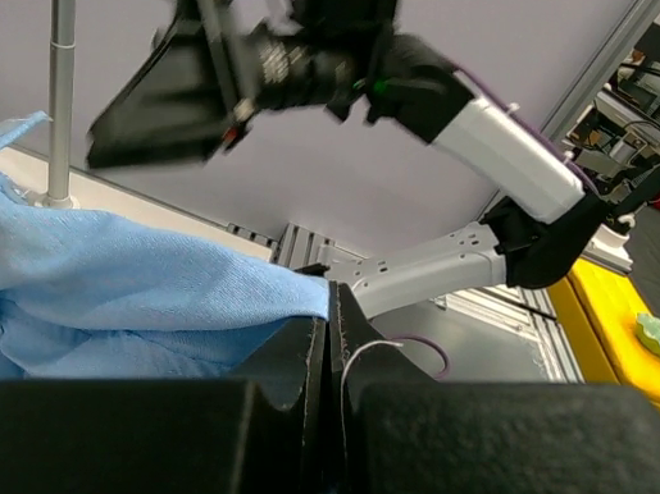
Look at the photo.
**Tell me how far it is between the point at (563, 303) and the point at (137, 58). (Unit: cm) No need to be exact.**
206cm

**Camera distance of the point at (573, 311)? (Unit: cm) No need to be exact.**
214cm

**What distance is the point at (85, 141) from the camera at? (Unit: cm) No need to be exact.**
82cm

**the depth at the point at (511, 69)? (Unit: cm) No need to be exact.**
68cm

**Distance of the point at (563, 303) from the lens? (Unit: cm) No need to be exact.**
222cm

**Find out if the point at (173, 448) is farther than 2cm from the camera**
yes

